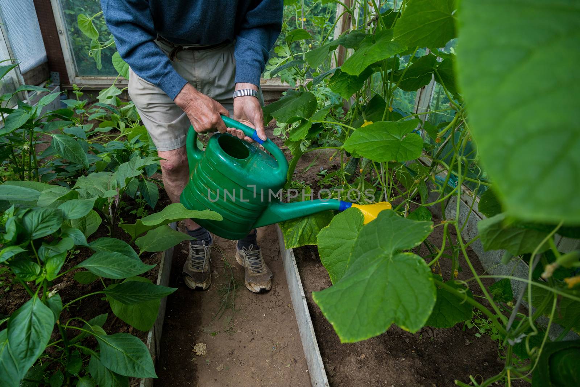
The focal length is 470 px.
Tell me which of the sneaker at (198,267) and the green watering can is more distant from the lens. Answer: sneaker
From the camera, how far is the watering can handle at (247,131)? [m] Leave out the unit. Answer: 1.37
Identify whichever of the large green leaf at (381,282) and the khaki shorts lies farther from the camera. Answer: khaki shorts
Guess how far the watering can spout is from the lens. [m] Leave out the unit. Answer: 1.42
Identify the one closer to the camera: the spot at (404,262) or the spot at (283,313). Answer: spot at (404,262)
Checking: how far is the sneaker at (198,267) from the large green leaf at (381,282)? [m] Leave out the unit. Answer: 1.09
is the spot at (257,174) further away than 3.3 m from cam
Write 1 for yes and 0 for no. Answer: 0
